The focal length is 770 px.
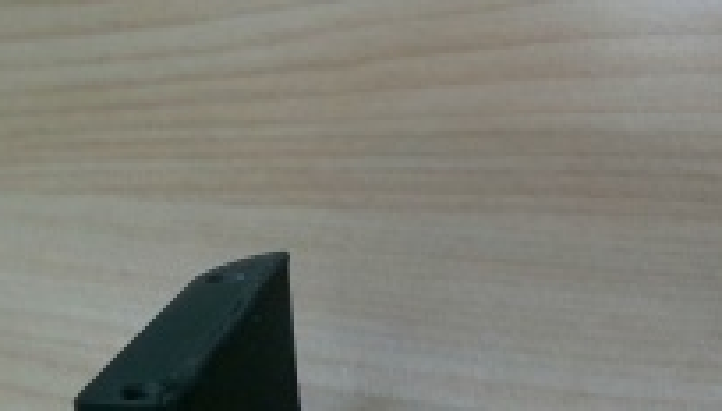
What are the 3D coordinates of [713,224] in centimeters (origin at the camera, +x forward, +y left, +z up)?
(11.3, -5.5, -0.3)

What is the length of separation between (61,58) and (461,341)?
109mm

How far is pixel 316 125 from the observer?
5.73 inches

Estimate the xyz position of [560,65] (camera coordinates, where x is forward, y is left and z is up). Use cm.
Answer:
(13.9, -3.7, 2.6)

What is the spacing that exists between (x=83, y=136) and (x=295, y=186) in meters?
0.046

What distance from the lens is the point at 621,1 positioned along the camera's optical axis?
145 mm

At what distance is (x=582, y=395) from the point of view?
104 mm

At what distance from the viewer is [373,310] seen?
12.0 cm

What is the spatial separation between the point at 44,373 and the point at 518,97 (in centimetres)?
9.1

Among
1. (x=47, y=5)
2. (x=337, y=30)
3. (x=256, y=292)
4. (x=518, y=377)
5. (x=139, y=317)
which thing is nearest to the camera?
(x=256, y=292)

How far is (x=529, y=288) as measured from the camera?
0.115 meters

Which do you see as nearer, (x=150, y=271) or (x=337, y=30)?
(x=150, y=271)

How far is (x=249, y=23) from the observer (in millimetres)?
167

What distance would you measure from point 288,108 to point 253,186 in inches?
0.72

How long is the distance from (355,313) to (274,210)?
0.026 m

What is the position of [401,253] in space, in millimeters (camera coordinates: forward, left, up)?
(125, -7, -8)

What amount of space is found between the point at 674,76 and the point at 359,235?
0.062 metres

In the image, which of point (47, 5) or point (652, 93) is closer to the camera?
point (652, 93)

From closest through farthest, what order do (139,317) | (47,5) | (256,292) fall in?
(256,292), (139,317), (47,5)

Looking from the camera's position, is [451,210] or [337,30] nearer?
[451,210]

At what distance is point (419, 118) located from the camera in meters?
0.141

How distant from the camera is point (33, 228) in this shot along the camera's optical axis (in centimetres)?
14.8

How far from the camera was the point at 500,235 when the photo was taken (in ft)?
0.400
